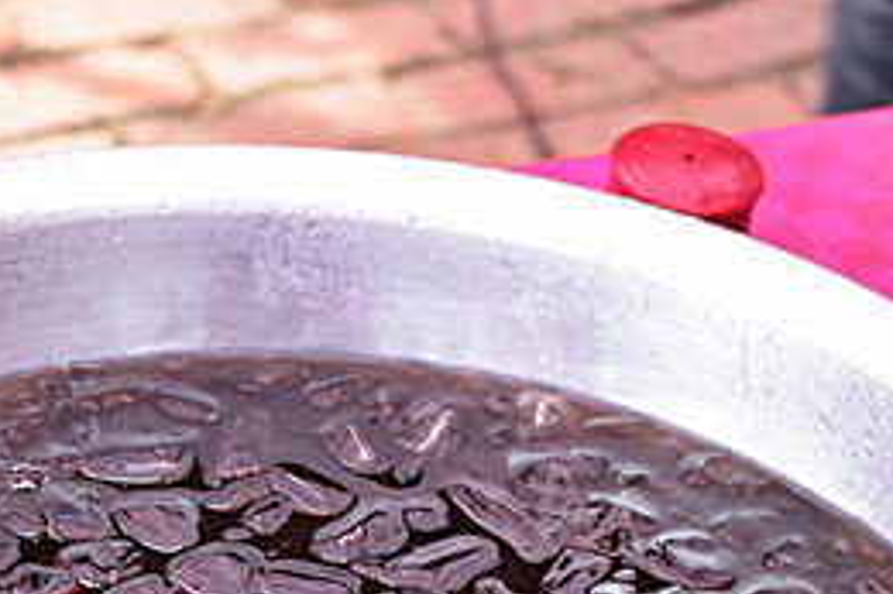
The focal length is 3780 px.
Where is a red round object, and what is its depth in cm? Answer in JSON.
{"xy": [688, 173], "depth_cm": 126.7}
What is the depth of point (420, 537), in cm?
116.4
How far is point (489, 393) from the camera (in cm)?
122.1
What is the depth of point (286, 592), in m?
1.14
